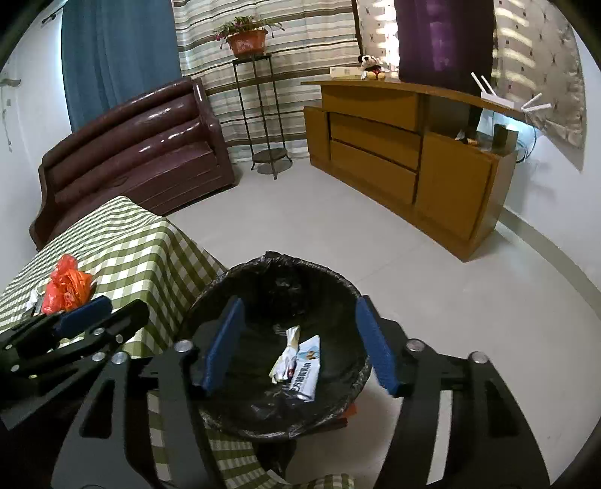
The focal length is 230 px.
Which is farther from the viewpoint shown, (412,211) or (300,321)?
(412,211)

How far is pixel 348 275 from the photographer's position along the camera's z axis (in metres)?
0.928

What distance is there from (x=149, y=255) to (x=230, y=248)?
0.963 metres

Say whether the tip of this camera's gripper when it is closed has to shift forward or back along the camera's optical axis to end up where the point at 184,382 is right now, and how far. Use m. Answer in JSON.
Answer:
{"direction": "back", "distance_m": 0.072}

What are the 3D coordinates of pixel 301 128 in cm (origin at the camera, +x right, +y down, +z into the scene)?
(0.8, -95.1, 176.4)

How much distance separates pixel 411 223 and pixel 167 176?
156.5cm

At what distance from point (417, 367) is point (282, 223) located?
3.990 feet

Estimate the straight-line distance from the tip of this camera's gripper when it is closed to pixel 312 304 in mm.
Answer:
187

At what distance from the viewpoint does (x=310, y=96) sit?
157.9cm

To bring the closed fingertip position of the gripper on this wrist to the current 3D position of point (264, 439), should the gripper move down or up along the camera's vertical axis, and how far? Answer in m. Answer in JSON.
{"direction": "down", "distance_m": 0.129}

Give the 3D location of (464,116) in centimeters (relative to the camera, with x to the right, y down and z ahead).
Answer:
(84.9, -65.1, 83.8)

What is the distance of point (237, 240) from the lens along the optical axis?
3.949 feet

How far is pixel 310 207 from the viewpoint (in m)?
1.338

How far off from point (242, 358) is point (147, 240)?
0.204m

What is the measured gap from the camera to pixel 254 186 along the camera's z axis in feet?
5.447

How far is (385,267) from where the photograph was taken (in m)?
0.925

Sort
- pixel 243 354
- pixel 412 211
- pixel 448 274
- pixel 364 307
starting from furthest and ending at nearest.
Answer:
pixel 412 211 → pixel 448 274 → pixel 243 354 → pixel 364 307

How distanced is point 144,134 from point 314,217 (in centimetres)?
168.5

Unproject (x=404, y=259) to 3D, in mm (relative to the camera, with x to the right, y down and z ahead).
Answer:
(452, 72, 938)

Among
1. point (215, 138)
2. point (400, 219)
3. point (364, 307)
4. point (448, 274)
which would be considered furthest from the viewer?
point (215, 138)

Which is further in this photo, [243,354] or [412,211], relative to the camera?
[412,211]

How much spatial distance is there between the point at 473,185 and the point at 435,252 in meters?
0.373

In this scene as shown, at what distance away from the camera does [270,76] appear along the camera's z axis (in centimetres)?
147.4

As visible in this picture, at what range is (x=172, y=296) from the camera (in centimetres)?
24.7

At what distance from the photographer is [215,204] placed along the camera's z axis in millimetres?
1541

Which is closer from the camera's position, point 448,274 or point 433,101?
point 433,101

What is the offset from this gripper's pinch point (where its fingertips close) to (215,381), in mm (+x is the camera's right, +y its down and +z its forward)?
(-31, 12, -63)
